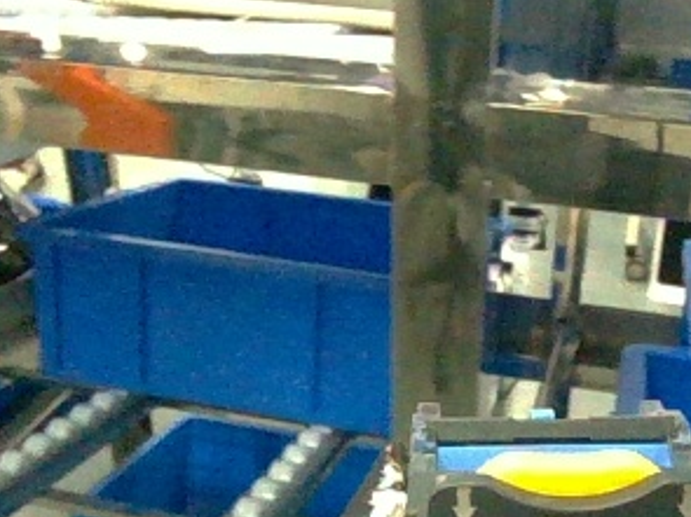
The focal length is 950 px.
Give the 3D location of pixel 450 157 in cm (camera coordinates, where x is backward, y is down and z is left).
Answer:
(-34.5, -3.7, -3.9)

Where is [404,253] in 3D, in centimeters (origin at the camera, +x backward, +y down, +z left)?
(-36.9, -0.2, -2.4)

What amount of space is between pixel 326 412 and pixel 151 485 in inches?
21.08

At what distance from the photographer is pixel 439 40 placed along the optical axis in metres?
0.329

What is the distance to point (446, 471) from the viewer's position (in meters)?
0.083

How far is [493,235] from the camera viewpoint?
14.06 inches

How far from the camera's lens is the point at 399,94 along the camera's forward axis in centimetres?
34.2

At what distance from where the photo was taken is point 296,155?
0.369m

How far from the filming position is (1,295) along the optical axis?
118.1 cm

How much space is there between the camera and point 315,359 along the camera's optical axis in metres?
0.946

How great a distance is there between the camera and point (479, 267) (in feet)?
1.186

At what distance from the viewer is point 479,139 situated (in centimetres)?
33.8

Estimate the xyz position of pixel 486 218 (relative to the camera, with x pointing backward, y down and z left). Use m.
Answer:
(-0.352, -0.015, -0.054)
